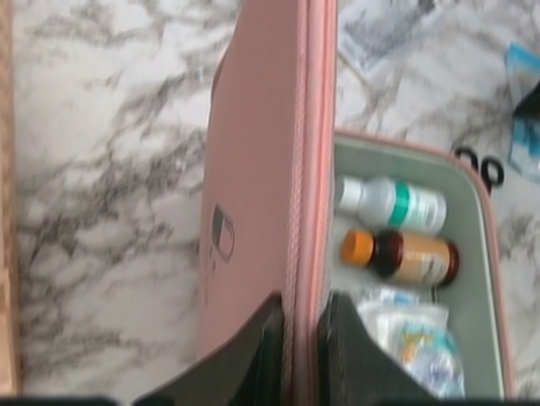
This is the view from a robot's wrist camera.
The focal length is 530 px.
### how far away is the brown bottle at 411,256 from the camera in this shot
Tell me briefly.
Depth: 0.434 metres.

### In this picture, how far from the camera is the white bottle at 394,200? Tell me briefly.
0.446 metres or so.

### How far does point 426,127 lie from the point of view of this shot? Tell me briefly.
Roughly 0.557 metres.

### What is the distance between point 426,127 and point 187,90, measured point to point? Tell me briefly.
They're about 0.252 metres apart.

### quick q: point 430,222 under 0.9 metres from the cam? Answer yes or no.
yes

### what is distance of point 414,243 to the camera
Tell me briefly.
Around 0.440 metres.

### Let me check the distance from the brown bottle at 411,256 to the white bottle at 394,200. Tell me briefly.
About 0.051 metres apart.

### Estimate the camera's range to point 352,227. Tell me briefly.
It's roughly 0.467 metres from the lens.

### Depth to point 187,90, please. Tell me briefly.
The camera is 0.472 metres from point 187,90.

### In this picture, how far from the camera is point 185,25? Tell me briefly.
The camera is 0.493 metres from point 185,25.

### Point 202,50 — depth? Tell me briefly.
It's 0.491 metres away.

